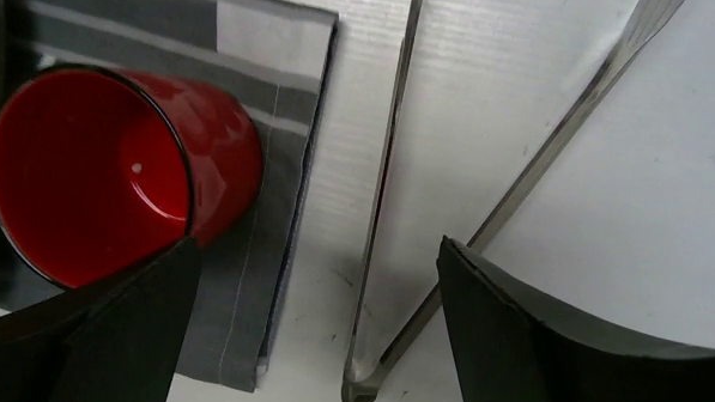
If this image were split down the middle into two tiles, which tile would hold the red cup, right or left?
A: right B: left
B
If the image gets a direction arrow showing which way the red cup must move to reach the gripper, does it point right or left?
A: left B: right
B
